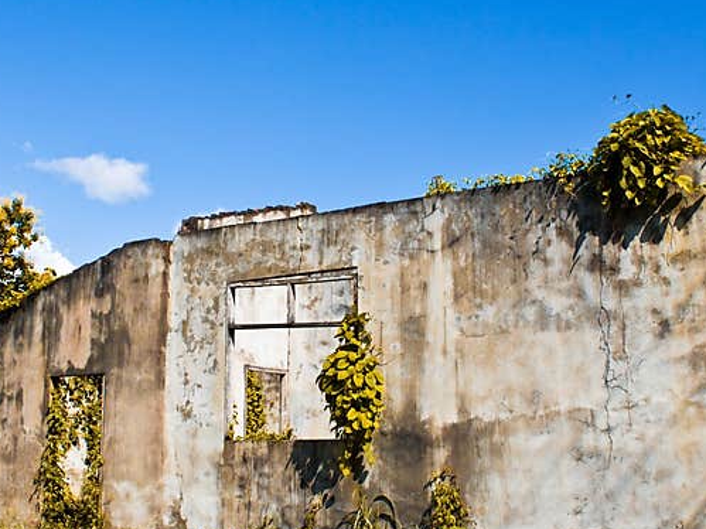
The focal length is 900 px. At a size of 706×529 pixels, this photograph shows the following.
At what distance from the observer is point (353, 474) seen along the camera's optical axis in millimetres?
8381

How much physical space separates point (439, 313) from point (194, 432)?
302 cm

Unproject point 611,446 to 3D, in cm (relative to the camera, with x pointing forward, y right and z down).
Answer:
(731, 209, 148)

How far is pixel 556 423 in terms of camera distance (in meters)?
7.56

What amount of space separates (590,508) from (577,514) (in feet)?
0.38

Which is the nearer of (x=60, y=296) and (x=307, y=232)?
(x=307, y=232)

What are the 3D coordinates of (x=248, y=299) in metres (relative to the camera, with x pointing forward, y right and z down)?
(9.88, -1.16, 0.39)

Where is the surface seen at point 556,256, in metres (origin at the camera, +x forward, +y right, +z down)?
(7.87, 1.76, -0.06)

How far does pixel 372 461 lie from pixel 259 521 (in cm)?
143

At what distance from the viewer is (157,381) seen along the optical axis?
9854 millimetres

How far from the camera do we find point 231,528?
8946mm

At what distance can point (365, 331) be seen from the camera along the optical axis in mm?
8636

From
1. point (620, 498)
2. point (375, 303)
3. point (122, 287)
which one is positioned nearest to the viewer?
point (620, 498)

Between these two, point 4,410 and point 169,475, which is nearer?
point 169,475

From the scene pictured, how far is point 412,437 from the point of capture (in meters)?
8.19

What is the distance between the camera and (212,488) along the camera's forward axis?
9.16m

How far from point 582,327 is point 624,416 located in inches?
31.9

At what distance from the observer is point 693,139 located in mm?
7480

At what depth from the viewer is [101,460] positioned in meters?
10.1

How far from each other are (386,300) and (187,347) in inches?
97.1

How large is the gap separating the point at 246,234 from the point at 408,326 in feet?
7.33

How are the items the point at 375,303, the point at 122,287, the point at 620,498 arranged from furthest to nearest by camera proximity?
the point at 122,287
the point at 375,303
the point at 620,498
